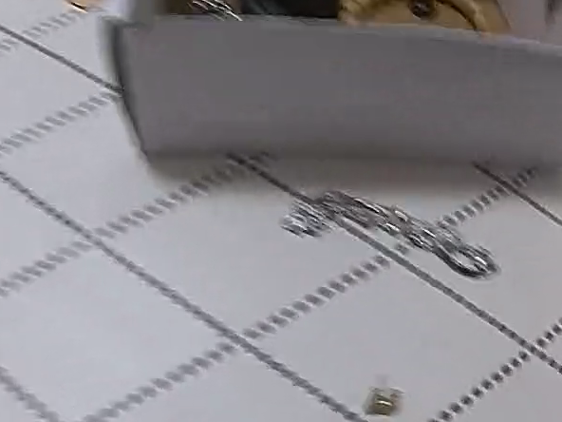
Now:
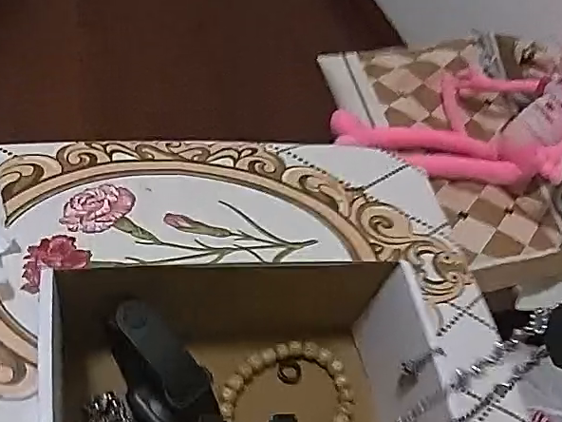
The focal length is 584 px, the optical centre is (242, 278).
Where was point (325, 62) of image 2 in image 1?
out of view
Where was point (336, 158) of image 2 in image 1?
out of view
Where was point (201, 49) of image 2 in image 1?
out of view
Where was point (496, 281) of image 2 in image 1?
out of view
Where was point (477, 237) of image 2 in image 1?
out of view
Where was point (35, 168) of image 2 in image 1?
out of view
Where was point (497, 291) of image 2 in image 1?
out of view
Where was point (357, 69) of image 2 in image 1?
out of view
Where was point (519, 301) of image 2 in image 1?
out of view
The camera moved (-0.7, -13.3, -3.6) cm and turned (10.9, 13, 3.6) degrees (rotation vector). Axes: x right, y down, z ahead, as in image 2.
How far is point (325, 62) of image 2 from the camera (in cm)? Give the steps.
Match in image 1: out of view, so can't triangulate
Depth by eye ≈ 92.7 cm
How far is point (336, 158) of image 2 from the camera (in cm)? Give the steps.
Match in image 1: out of view, so can't triangulate
Depth by eye ≈ 42.5 cm
